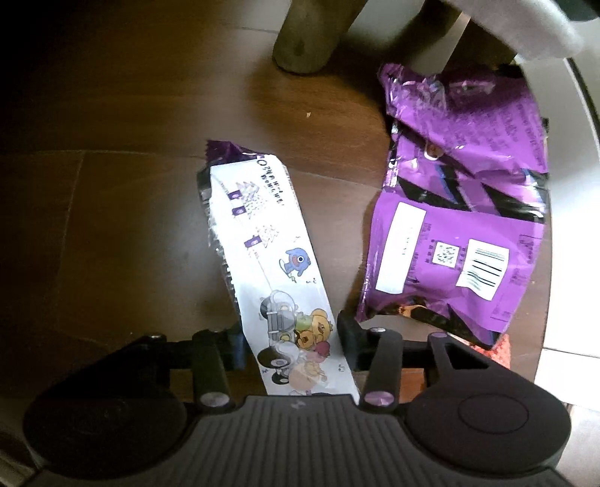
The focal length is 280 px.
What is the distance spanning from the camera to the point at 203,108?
17.6 centimetres

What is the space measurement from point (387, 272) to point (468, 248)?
0.180 ft

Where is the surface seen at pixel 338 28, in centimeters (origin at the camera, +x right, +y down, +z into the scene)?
(3.0, -15.3, 14.9)

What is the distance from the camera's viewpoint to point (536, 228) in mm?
124

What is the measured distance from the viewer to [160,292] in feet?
0.540

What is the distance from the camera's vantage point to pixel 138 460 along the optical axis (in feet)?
0.115

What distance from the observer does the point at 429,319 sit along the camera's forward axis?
0.183m

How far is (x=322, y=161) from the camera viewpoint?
0.625 ft

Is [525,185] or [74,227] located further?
[74,227]

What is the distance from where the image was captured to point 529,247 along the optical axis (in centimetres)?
12.6

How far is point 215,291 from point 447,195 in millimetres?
166

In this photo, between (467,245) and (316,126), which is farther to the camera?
(316,126)

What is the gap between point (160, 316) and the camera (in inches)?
6.43

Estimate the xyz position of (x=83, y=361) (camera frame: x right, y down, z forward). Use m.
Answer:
(-0.153, 0.081, 0.147)

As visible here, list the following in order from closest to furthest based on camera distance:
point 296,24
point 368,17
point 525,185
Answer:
point 525,185, point 296,24, point 368,17

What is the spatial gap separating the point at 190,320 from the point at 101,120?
164 millimetres

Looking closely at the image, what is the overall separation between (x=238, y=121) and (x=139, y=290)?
133mm

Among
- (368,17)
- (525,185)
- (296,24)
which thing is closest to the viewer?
(525,185)

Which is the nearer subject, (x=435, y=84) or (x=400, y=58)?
(x=435, y=84)

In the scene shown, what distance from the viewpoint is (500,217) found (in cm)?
14.2

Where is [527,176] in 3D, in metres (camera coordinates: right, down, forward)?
(0.147, -0.046, 0.128)

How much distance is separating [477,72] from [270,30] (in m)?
0.176

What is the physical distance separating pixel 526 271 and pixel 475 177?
69 mm
